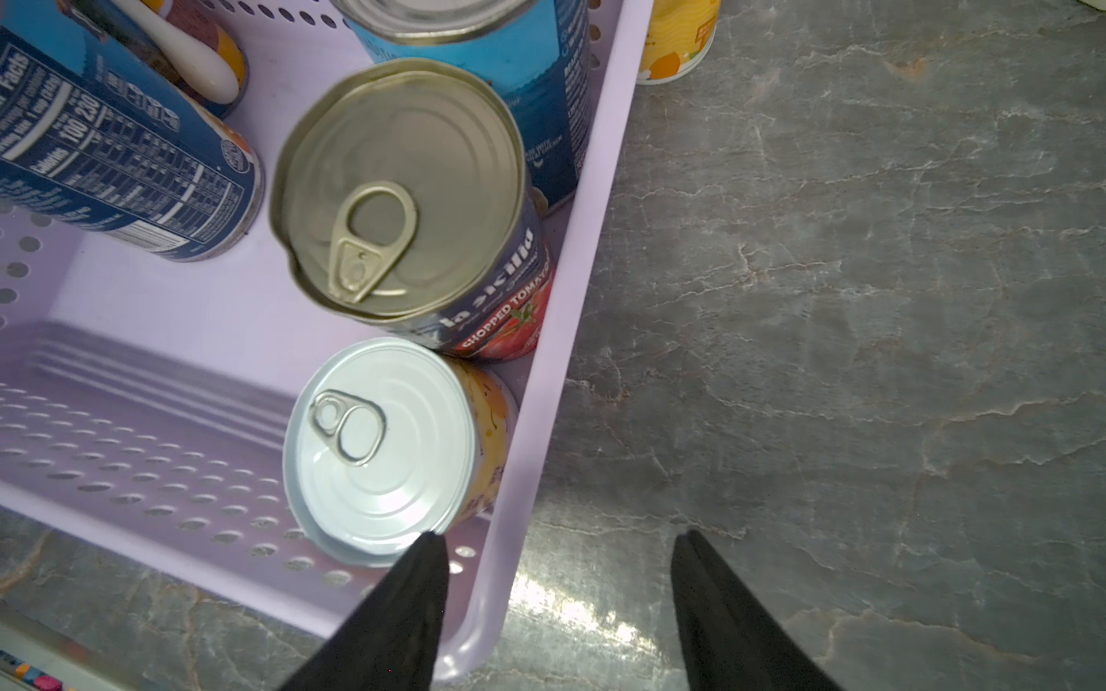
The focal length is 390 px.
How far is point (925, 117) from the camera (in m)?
0.208
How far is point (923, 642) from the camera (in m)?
0.168
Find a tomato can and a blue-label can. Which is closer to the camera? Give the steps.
Tomato can: pixel (405, 217), depth ≈ 10.6 cm
Blue-label can: pixel (121, 159), depth ≈ 17.2 cm
Depths: 10.6 < 17.2
Answer: tomato can
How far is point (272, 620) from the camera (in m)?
0.195
